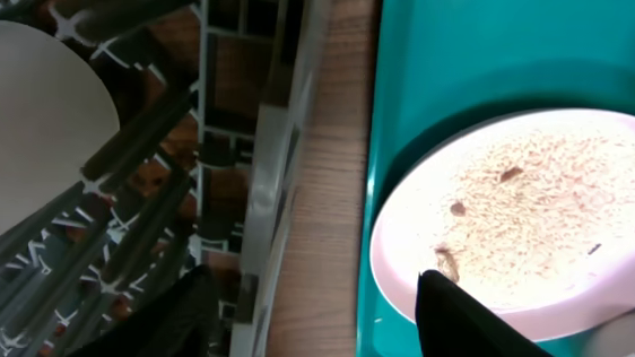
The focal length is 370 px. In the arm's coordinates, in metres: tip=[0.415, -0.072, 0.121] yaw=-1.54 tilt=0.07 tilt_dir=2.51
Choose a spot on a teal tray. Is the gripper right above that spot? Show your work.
Teal tray: pixel (524, 29)
Going straight down, the gripper lands at: (327, 105)
Gap right in the picture ≈ 0.095 m
Gap up in the picture ≈ 0.043 m
Picture right, in the arm's axes = (cos(yaw), sin(yaw)) = (cos(-1.54), sin(-1.54)) = (0.031, -1.000)
Picture up, in the arm's axes = (-sin(yaw), cos(yaw)) = (1.000, 0.031)
Move = gap right × picture right + gap up × picture up = 0.095 × (0.031, -1.000) + 0.043 × (1.000, 0.031) = (0.046, -0.094) m
Target = tip + move = (0.415, -0.072) + (0.046, -0.094) = (0.461, -0.166) m
Distance to move = √(0.046² + (-0.094)²) = 0.105 m
Lined up (within 0.02 m)? 0.105 ≥ 0.02, so no
